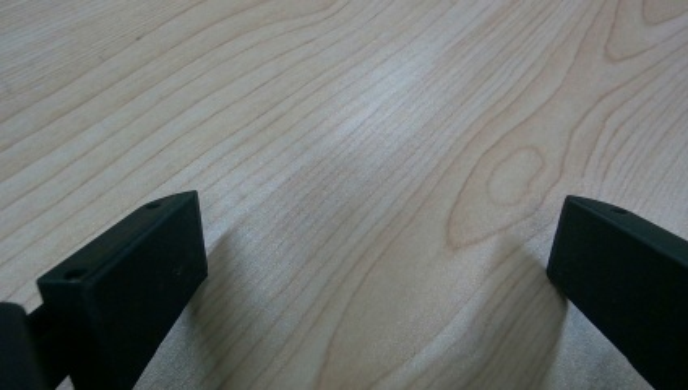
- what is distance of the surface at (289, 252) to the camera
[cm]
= 10.1
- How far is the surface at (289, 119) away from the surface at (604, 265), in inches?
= 3.7
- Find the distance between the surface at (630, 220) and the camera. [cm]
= 7.0
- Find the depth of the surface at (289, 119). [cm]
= 11.9
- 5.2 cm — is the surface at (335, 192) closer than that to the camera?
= No.
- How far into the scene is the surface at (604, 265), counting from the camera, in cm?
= 7.2
